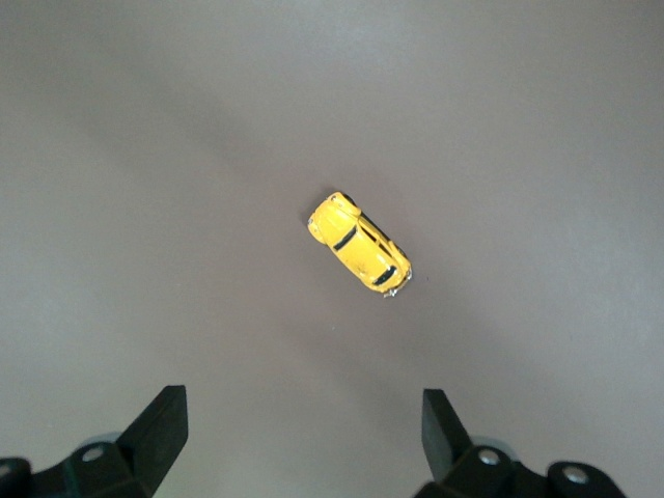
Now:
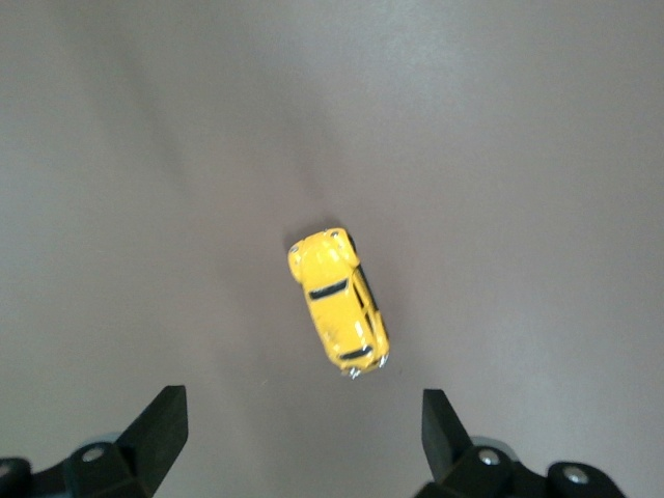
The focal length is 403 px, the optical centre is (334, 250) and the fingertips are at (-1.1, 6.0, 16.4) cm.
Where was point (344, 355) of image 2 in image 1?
[378, 280]
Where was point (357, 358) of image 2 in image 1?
[388, 279]
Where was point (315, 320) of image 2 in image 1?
[345, 263]
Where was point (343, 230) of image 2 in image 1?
[339, 193]
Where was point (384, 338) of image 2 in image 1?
[402, 257]
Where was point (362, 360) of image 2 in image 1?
[393, 279]
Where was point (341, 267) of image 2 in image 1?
[348, 219]
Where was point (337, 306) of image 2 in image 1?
[356, 247]
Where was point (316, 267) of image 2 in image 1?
[331, 227]
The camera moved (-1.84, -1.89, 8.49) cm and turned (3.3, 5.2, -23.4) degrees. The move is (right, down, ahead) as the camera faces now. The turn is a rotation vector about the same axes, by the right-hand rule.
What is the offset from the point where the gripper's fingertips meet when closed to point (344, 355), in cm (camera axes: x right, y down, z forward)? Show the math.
Match in image 1: (378, 280)
Lens distortion: small
Corrected for the turn = (378, 280) rotated by (-3.3, -5.2, 23.4) degrees = (322, 310)
Parallax in y = 310 − 355 = -45 px
Pixels from centre = 310 − 250 = 60 px
Depth = (focal length × move down − pixels from centre × move ahead) ÷ parallax = (403 × (-1.89) − 60 × 8.49) ÷ (-45) = (-761.67 − 509.4) ÷ (-45) = -1271.07 ÷ (-45) = 28.2 cm
Right of the camera = (x − centre x) × depth ÷ focal length = (344 − 334) × 28.2 ÷ 403 = 0.7 cm
Down from the camera = (y − centre y) × depth ÷ focal length = (355 − 250) × 28.2 ÷ 403 = 7.3 cm
From the fingertips = (right, down, depth) − fingertips = (0.7, 7.3, 28.2) − (-1.1, 6.0, 16.4) = (1.8, 1.3, 11.8) cm
Between the fingers? no
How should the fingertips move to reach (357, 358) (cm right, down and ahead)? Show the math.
Match in image 1: (388, 279)
Lens distortion: small
Corrected for the turn = (388, 279) rotated by (-3.3, -5.2, 23.4) degrees = (332, 313)
Parallax in y = 313 − 358 = -45 px
Pixels from centre = 313 − 250 = 63 px
Depth = (focal length × move down − pixels from centre × move ahead) ÷ parallax = (403 × (-1.89) − 63 × 8.49) ÷ (-45) = (-761.67 − 534.87) ÷ (-45) = -1296.54 ÷ (-45) = 28.8 cm
Right of the camera = (x − centre x) × depth ÷ focal length = (357 − 334) × 28.8 ÷ 403 = 1.6 cm
Down from the camera = (y − centre y) × depth ÷ focal length = (358 − 250) × 28.8 ÷ 403 = 7.7 cm
From the fingertips = (right, down, depth) − fingertips = (1.6, 7.7, 28.8) − (-1.1, 6.0, 16.4) = (2.7, 1.7, 12.4) cm
Between the fingers? no
